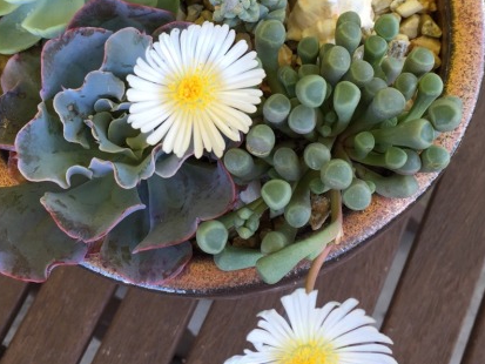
[INFO] farther target (the spot at pixel column 446, row 226, the purple-edged succulent at column 91, row 161): the spot at pixel column 446, row 226
[INFO] the spot at pixel column 11, row 234 z-depth: 492mm
[INFO] sensor-to-spot at pixel column 370, row 276 distance: 598mm
[INFO] the spot at pixel column 290, row 350 range from camera: 453mm
